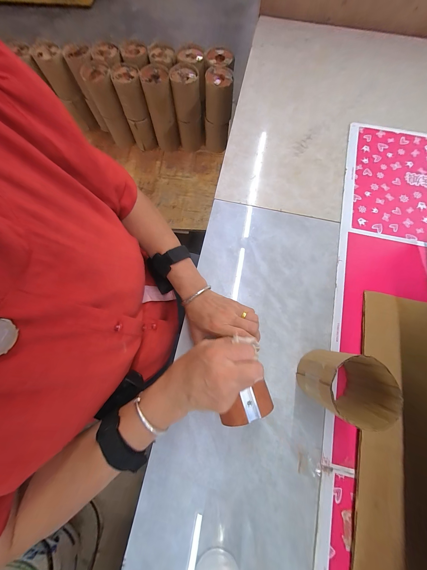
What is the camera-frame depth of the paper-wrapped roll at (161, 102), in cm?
69.6
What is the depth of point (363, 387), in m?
0.265
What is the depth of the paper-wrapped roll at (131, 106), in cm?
69.3
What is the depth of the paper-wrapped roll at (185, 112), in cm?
70.1
